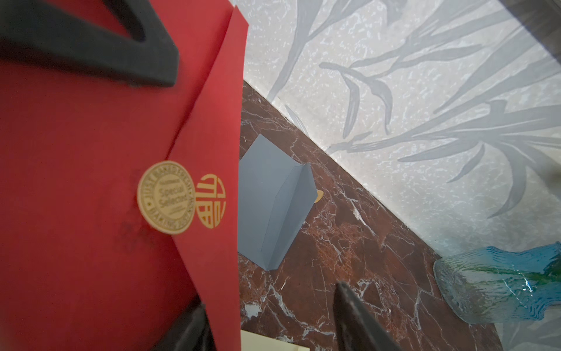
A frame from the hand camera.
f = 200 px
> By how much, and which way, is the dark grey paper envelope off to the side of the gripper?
Right: 0.4 cm
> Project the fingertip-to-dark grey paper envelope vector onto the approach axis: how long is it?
22.9 cm
